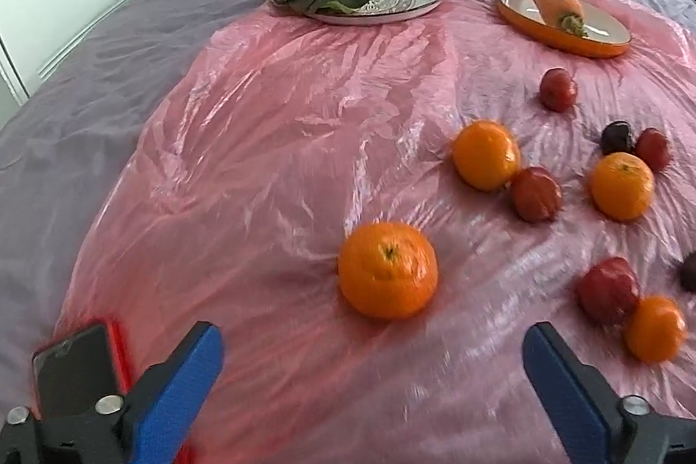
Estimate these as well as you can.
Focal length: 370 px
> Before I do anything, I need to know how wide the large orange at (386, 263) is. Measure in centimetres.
About 4.3cm.
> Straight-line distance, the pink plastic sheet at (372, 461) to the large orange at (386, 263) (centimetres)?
They're about 8.3cm apart.
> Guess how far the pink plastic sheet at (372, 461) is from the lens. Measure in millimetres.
It's 128mm away.
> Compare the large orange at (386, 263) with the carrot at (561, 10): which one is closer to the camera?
The large orange is nearer the lens.
